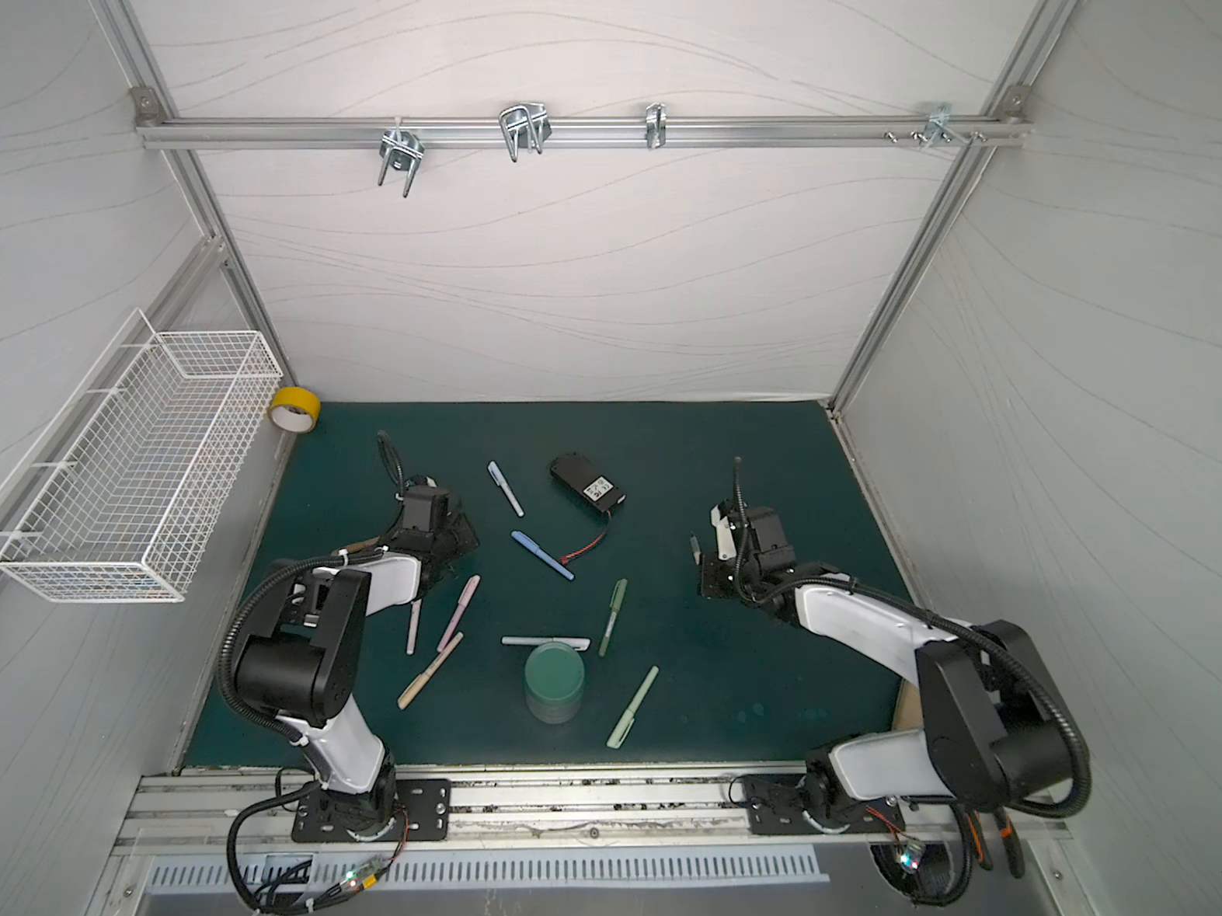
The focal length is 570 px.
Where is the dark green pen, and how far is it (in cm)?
(616, 598), 94.2 cm
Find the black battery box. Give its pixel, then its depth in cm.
(595, 489), 107.4 cm
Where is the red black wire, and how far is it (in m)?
(564, 560), 0.994 m
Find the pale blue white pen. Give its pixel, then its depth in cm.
(581, 644), 89.5 cm
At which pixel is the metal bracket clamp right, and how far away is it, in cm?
(938, 124), 78.3 cm
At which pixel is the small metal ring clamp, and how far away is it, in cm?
(655, 130), 79.8 cm
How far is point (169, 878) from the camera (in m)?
0.70
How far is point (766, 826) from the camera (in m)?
0.74
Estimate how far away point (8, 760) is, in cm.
59.0
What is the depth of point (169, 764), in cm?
83.5
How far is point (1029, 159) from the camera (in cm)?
80.8
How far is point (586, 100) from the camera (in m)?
0.81
